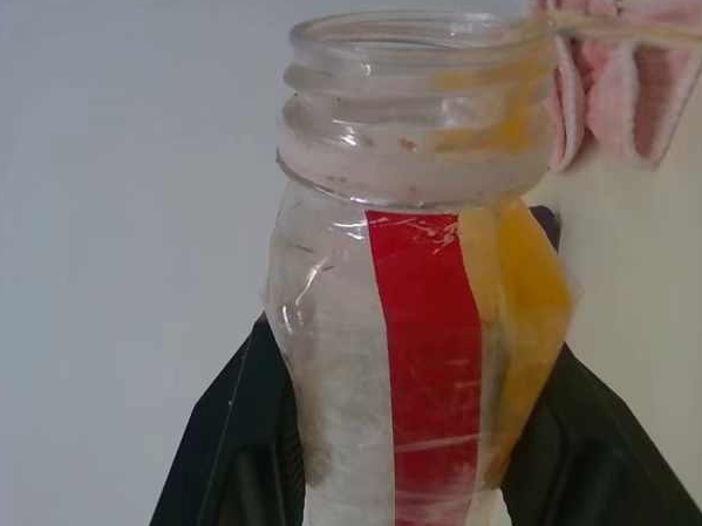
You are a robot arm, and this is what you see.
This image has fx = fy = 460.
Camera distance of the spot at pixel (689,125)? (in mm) Around 329 millimetres.
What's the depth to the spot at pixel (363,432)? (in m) Close to 0.067 metres.
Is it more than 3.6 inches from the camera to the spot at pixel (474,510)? Nope
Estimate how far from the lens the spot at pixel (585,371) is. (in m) The camera is 0.065 metres from the spot at pixel (585,371).
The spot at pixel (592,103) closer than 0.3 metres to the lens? Nope
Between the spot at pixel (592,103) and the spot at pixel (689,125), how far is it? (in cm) Looks like 11.2 centimetres.
